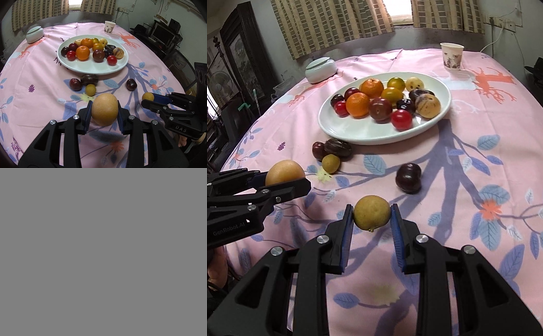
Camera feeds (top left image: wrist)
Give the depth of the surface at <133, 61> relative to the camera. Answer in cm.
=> ~30.9 cm
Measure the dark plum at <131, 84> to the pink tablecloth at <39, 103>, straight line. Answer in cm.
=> ~25.0 cm
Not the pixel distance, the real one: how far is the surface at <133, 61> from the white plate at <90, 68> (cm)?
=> ~18.9 cm
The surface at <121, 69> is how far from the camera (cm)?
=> ~26.3 cm
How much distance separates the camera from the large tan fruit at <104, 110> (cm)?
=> ~8.9 cm
